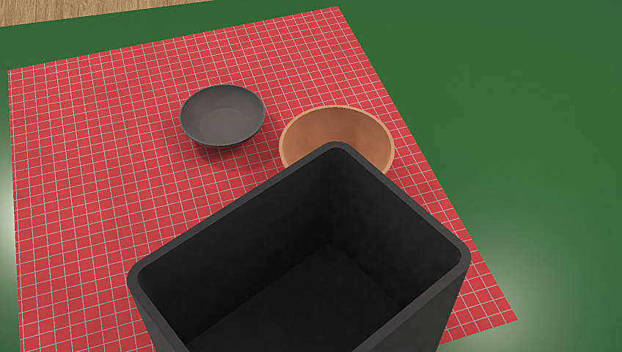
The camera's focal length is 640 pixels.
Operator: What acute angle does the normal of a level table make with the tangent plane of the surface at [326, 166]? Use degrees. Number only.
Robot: 0
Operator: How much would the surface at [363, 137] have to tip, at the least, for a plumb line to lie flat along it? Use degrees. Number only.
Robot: 26
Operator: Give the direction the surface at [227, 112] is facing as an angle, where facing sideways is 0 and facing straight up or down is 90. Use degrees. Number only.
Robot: 90
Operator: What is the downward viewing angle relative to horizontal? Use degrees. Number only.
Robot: 51
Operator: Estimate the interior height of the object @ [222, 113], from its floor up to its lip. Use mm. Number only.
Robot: 20
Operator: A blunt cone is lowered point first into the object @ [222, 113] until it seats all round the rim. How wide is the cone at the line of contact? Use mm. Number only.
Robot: 95
